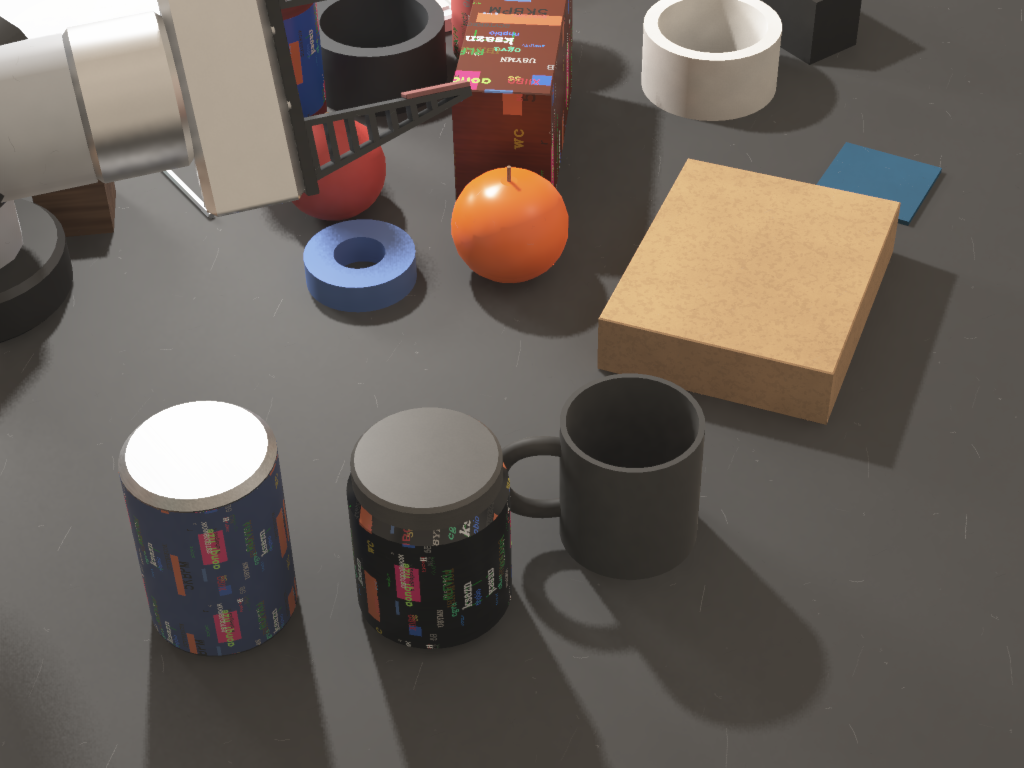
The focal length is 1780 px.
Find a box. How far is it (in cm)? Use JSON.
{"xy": [750, 289], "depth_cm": 102.8}
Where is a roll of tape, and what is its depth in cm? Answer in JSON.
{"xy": [382, 65], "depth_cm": 121.2}
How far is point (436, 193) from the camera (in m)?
1.170
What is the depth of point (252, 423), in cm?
84.5
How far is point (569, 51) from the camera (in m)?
1.215
